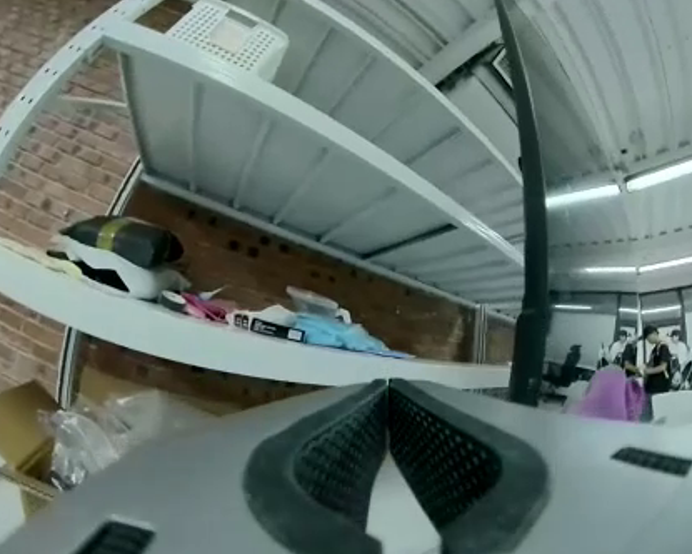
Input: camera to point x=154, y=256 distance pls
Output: roughly 0.525 m
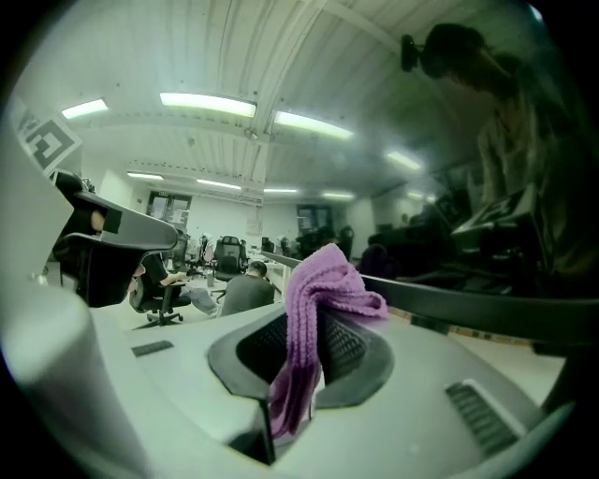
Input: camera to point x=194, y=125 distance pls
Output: roughly 1.539 m
